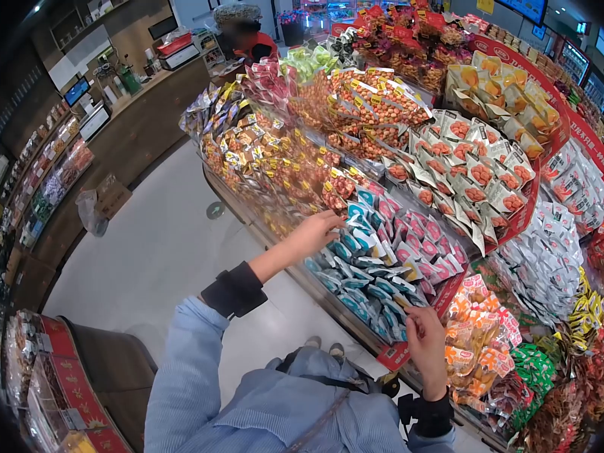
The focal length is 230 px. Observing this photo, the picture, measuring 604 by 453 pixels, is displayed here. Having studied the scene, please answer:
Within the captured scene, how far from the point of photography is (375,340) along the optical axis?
23.58 inches

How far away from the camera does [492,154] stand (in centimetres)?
37.4

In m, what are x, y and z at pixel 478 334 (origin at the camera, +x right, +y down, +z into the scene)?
(0.394, 0.241, 0.365)

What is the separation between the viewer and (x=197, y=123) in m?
0.750

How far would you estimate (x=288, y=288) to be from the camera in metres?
1.321

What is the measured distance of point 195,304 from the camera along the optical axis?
1.085 feet

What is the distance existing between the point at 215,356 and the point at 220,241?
146.1 centimetres

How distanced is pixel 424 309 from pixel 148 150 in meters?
2.359

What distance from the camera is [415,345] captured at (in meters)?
0.291

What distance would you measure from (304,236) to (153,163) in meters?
2.254

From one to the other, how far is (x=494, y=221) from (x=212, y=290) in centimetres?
53.9

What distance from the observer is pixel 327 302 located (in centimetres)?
68.9

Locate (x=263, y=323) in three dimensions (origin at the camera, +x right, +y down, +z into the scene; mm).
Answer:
(-240, 590, 1320)

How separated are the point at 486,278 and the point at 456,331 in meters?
0.175

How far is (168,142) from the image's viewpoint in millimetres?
1911

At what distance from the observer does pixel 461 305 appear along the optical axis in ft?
1.317

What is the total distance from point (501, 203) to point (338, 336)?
1.193 m

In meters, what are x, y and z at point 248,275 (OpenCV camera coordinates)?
(-0.090, 0.083, 0.378)

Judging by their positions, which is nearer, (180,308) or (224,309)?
(180,308)
